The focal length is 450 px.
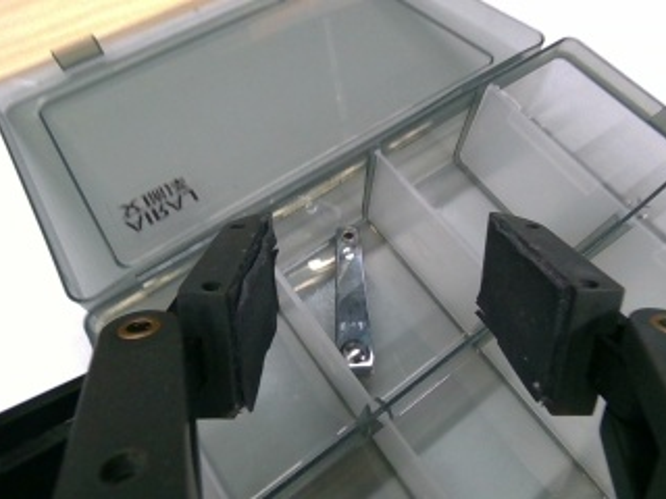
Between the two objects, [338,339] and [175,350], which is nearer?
[175,350]

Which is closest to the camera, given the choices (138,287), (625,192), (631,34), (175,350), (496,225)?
(175,350)

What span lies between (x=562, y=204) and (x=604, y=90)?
0.051m

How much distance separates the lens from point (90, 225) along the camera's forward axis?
0.161 meters

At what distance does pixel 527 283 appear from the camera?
8.4cm

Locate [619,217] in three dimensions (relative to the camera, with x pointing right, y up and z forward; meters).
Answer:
(0.087, 0.010, 0.132)

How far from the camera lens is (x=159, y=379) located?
0.062 metres

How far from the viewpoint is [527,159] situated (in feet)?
0.502

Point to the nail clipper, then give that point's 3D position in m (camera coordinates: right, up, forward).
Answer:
[352,300], at (0.007, -0.018, 0.158)

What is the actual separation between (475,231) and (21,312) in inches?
6.59

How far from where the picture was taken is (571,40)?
16.9cm

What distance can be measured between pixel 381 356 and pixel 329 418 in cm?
2.7

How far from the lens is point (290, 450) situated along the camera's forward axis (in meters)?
0.140

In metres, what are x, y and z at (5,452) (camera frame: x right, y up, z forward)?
(-0.046, -0.028, 0.065)

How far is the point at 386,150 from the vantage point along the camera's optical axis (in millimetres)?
151

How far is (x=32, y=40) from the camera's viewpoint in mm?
237

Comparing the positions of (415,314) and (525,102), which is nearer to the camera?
(415,314)

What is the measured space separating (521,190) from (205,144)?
0.124 metres
